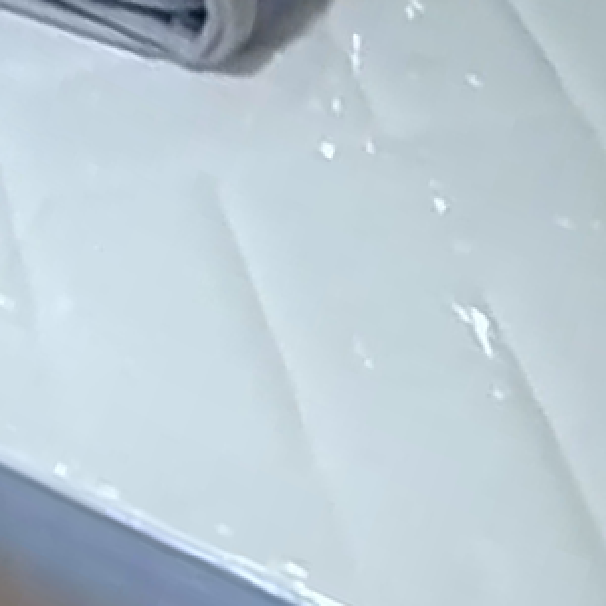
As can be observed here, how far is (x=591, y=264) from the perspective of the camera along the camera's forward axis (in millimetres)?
823

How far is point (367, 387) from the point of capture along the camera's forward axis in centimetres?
78.1

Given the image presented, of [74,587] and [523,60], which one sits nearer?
[74,587]

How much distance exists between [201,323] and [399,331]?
0.10m

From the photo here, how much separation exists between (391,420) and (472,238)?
12.3cm

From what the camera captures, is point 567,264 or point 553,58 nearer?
point 567,264

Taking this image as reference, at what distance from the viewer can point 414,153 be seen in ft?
2.90

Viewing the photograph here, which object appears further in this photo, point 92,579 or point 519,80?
point 519,80

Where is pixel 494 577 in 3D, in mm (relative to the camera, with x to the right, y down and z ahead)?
(83, 119, 717)

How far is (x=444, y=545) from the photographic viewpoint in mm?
726

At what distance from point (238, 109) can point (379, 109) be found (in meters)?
0.08

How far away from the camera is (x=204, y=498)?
2.409 ft

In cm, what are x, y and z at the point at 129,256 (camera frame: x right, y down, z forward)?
(-9.2, -2.5, 84.1)

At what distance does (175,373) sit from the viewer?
79.0cm

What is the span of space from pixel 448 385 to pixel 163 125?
0.23 m

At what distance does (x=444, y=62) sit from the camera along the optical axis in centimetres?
93.7

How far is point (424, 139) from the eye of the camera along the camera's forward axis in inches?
35.11

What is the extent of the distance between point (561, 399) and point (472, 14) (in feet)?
0.95

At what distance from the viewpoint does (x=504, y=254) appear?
83.2 centimetres

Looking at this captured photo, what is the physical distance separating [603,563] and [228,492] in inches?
6.60

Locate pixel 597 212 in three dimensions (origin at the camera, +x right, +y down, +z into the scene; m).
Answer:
(0.153, -0.048, 0.844)
